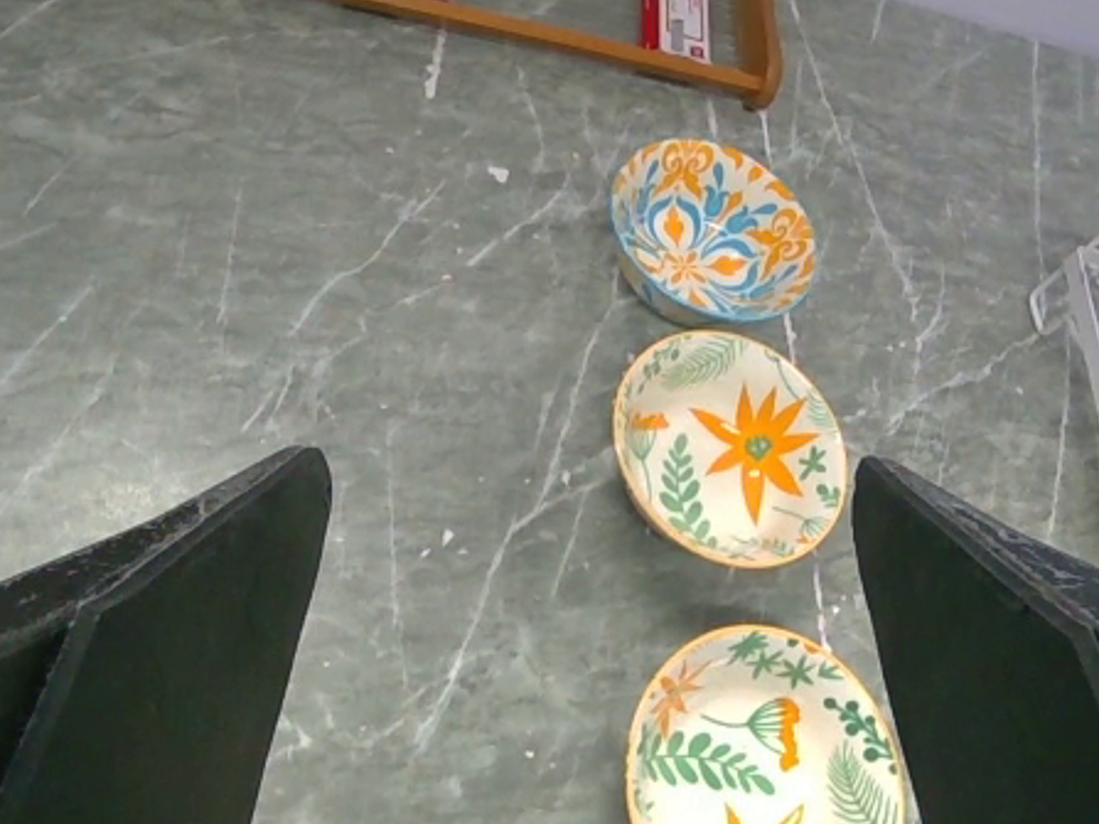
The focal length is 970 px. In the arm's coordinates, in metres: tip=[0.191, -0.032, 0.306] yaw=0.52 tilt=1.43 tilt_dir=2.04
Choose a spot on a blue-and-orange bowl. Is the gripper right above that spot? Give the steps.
Blue-and-orange bowl: pixel (714, 234)
Where the gripper would land: (371, 756)
Gap right in the picture ≈ 0.163 m
Gap up in the picture ≈ 0.295 m
Picture right, in the arm's axes = (cos(yaw), sin(yaw)) = (cos(0.52), sin(0.52)) = (0.868, 0.497)
Picture up, in the arm's axes = (-sin(yaw), cos(yaw)) = (-0.497, 0.868)
Move = gap right × picture right + gap up × picture up = 0.163 × (0.868, 0.497) + 0.295 × (-0.497, 0.868) = (-0.005, 0.337) m
New position = tip + move = (0.191, -0.032) + (-0.005, 0.337) = (0.186, 0.305) m
Distance to move = √((-0.005)² + 0.337²) = 0.337 m
Lined up (within 0.02 m)? 0.337 ≥ 0.02, so no
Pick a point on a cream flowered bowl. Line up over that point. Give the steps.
Cream flowered bowl: pixel (763, 785)
Where the gripper would land: (371, 756)
Gap right in the picture ≈ 0.171 m
Gap up in the picture ≈ -0.005 m
Picture right, in the arm's axes = (cos(yaw), sin(yaw)) = (cos(0.52), sin(0.52)) = (0.868, 0.497)
Picture up, in the arm's axes = (-sin(yaw), cos(yaw)) = (-0.497, 0.868)
Move = gap right × picture right + gap up × picture up = 0.171 × (0.868, 0.497) + (-0.005) × (-0.497, 0.868) = (0.151, 0.081) m
New position = tip + move = (0.191, -0.032) + (0.151, 0.081) = (0.342, 0.049) m
Distance to move = √(0.151² + 0.081²) = 0.171 m
Lined up to begin with (within 0.02 m)? 0.171 ≥ 0.02, so no
